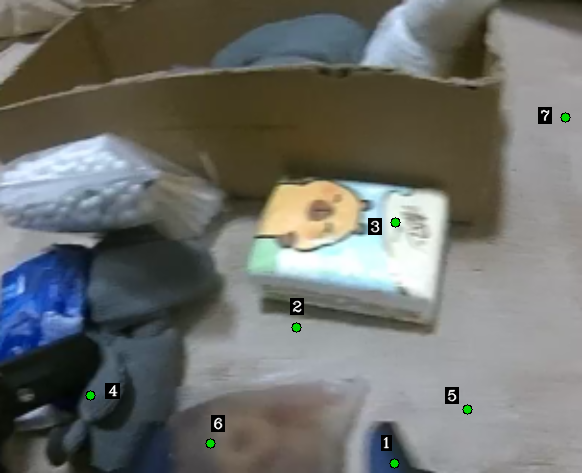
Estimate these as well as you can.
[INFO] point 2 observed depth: 6.3 in.
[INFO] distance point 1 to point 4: 3.7 in.
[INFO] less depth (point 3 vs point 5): Point 5.
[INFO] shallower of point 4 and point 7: Point 4.
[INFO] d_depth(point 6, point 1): 1.8 in.
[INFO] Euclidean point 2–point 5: 2.6 in.
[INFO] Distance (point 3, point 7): 5.5 in.
